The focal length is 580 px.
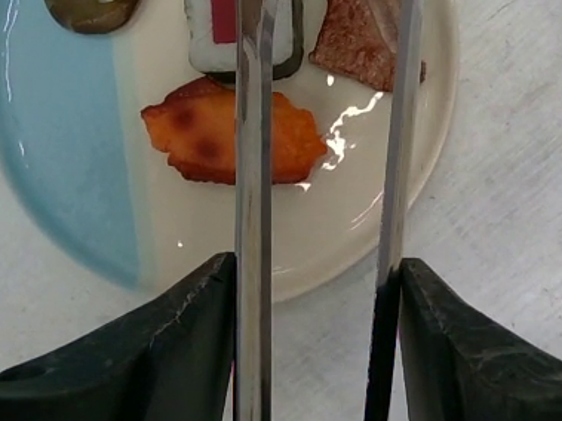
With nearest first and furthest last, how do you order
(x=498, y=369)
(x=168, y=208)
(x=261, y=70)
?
(x=498, y=369)
(x=261, y=70)
(x=168, y=208)

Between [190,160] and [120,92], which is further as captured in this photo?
[120,92]

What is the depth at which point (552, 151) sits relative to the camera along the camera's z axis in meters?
0.226

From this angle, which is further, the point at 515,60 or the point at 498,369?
the point at 515,60

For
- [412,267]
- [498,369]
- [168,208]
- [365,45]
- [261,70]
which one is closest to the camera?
[498,369]

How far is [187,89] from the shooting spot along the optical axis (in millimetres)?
242

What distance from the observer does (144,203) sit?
10.34 inches

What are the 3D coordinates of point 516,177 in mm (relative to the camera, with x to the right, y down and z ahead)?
(97, -14, 230)

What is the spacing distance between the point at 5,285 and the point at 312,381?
0.153 m

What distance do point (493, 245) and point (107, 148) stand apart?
0.172m

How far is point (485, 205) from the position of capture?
0.234 m

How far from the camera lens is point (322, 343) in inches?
10.00

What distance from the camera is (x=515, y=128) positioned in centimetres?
23.0

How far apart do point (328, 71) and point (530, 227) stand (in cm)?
10.5

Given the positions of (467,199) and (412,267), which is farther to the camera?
(467,199)

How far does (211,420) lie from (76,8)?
0.657ft

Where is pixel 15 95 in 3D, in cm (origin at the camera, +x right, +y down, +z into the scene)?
(-11.9, -5.2, 27.3)

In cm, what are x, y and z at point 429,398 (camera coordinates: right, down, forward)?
(2.5, 3.1, 9.5)

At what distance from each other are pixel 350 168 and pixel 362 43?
0.164ft

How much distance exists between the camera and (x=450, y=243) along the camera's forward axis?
0.782ft

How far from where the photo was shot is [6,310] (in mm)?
290

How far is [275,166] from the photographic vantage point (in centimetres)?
23.0

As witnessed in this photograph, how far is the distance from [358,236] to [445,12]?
9.6 cm
